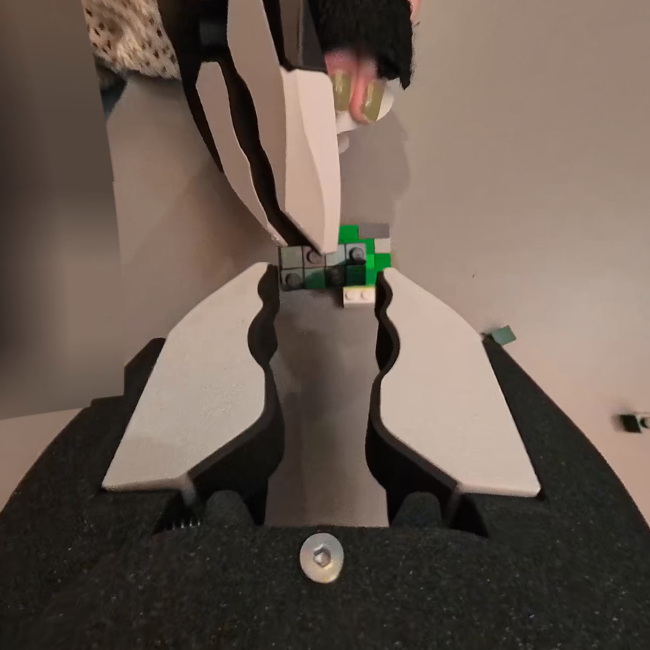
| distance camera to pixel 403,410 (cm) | 7.6 |
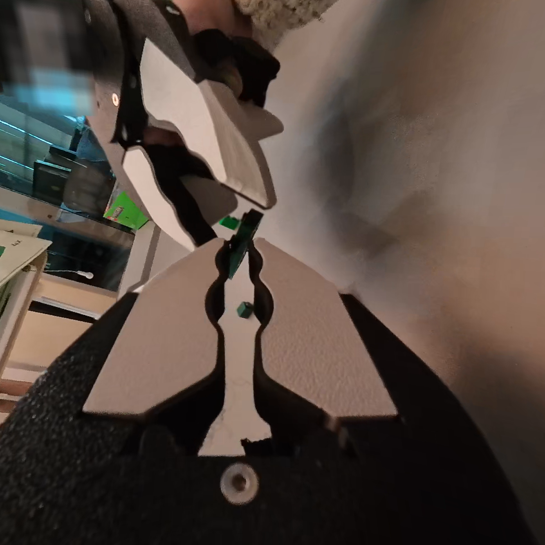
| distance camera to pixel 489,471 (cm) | 6.1 |
